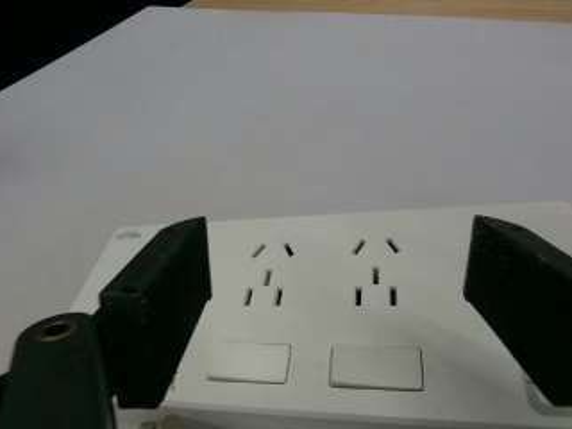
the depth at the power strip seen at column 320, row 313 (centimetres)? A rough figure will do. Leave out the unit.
14

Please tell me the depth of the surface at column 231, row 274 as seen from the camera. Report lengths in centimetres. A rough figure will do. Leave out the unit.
17

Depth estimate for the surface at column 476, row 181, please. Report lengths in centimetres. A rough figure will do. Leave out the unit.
20

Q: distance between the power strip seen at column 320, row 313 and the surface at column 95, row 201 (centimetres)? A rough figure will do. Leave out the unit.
20

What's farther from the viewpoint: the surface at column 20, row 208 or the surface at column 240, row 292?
surface at column 20, row 208

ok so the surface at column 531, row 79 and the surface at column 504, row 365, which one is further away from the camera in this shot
surface at column 531, row 79

